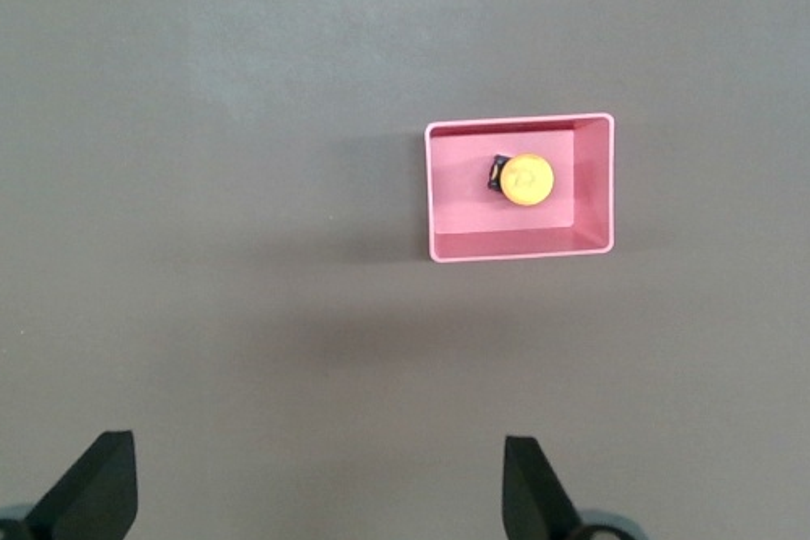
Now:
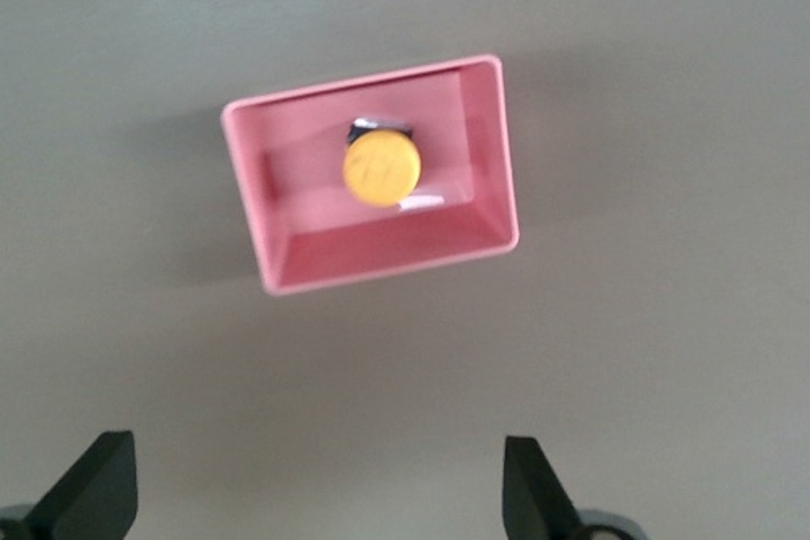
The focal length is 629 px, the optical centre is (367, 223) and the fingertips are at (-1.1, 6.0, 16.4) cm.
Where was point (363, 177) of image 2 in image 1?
[514, 183]
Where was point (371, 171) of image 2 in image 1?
[521, 179]
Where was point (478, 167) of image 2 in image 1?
[581, 199]
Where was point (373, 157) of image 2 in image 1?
[523, 169]
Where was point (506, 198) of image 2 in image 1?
[606, 215]
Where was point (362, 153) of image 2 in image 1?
[516, 166]
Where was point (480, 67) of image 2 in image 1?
[598, 121]
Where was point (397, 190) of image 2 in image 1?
[537, 195]
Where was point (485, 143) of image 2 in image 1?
[591, 179]
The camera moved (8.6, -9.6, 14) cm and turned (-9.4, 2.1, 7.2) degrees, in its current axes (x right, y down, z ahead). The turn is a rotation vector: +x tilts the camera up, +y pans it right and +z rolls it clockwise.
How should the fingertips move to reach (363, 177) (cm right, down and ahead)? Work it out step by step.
Same point in image 1: (514, 183)
Lens distortion: small
With the camera's turn undone = (514, 183) rotated by (9.4, -2.1, -7.2) degrees = (481, 61)
Shift in x = 481 - 363 = 118 px
Pixels from centre = 481 - 367 = 114 px
Depth = (focal length · move right - pixels from centre · move ahead) / shift = (629 · 8.6 - 114 · 14) / 118 = (5409.4 - 1596) / 118 = 3813.4 / 118 = 32.3 cm
Right of the camera = (x - centre x) · depth / focal length = (363 - 367) · 32.3 / 629 = -0.2 cm
Down from the camera = (y - centre y) · depth / focal length = (177 - 223) · 32.3 / 629 = -2.4 cm
From the fingertips = (right, down, depth) - fingertips = (-0.2, -2.4, 32.3) - (-1.1, 6.0, 16.4) = (0.9, -8.4, 15.9) cm
If I closed now, would that point be between the fingertips? no
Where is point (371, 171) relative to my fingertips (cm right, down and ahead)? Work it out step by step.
Same point in image 1: (521, 179)
Lens distortion: small
With the camera's turn undone = (521, 179) rotated by (9.4, -2.1, -7.2) degrees = (487, 56)
Shift in x = 487 - 371 = 116 px
Pixels from centre = 487 - 367 = 120 px
Depth = (focal length · move right - pixels from centre · move ahead) / shift = (629 · 8.6 - 120 · 14) / 116 = (5409.4 - 1680) / 116 = 3729.4 / 116 = 32.1 cm
Right of the camera = (x - centre x) · depth / focal length = (371 - 367) · 32.1 / 629 = 0.2 cm
Down from the camera = (y - centre y) · depth / focal length = (171 - 223) · 32.1 / 629 = -2.7 cm
From the fingertips = (right, down, depth) - fingertips = (0.2, -2.7, 32.1) - (-1.1, 6.0, 16.4) = (1.3, -8.7, 15.7) cm
If I closed now, would that point be between the fingertips? no
